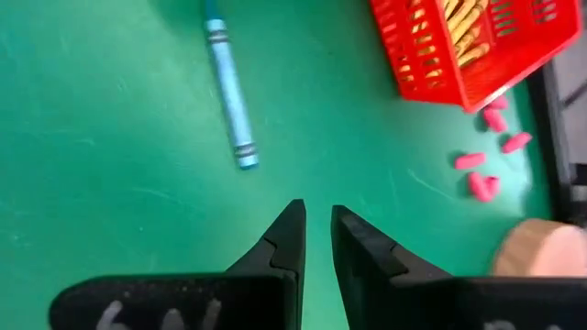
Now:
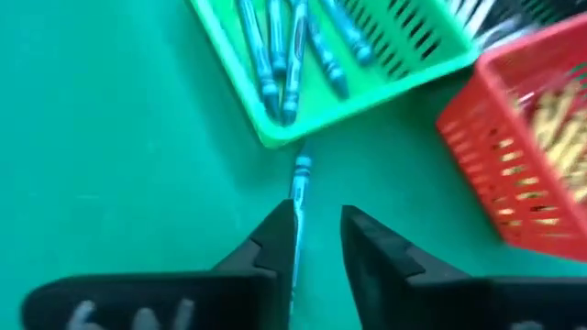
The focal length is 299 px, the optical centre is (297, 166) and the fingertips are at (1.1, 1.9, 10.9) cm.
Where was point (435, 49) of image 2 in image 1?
out of view
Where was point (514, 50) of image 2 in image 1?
out of view
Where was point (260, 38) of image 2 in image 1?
out of view
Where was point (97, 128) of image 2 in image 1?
out of view
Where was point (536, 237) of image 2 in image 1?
[425, 90]
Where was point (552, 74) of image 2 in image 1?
out of view
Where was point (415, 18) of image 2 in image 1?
out of view
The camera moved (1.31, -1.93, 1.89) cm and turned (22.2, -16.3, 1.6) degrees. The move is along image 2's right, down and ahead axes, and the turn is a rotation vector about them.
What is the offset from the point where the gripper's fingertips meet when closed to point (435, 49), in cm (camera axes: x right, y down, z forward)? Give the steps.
In image 1: out of view, so can't triangulate
Estimated depth ≈ 16.3 cm
Right of the camera = (x - centre x) × depth / focal length = (435 - 297) × 16.3 / 299 = 7.5 cm
Down from the camera = (y - centre y) × depth / focal length = (49 - 166) × 16.3 / 299 = -6.4 cm
Offset = (right, down, depth) - fingertips = (7.5, -6.4, 16.3) - (1.1, 1.9, 10.9) = (6.4, -8.3, 5.4) cm
If I closed now, would that point be between the fingertips? no
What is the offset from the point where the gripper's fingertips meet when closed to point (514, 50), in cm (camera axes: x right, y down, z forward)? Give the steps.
In image 1: out of view, so can't triangulate
Estimated depth ≈ 14.5 cm
Right of the camera ≈ 10.7 cm
Down from the camera ≈ -5.7 cm
Offset = (right, down, depth) - fingertips = (10.7, -5.7, 14.5) - (1.1, 1.9, 10.9) = (9.6, -7.6, 3.6) cm
If I closed now, would that point be between the fingertips? no
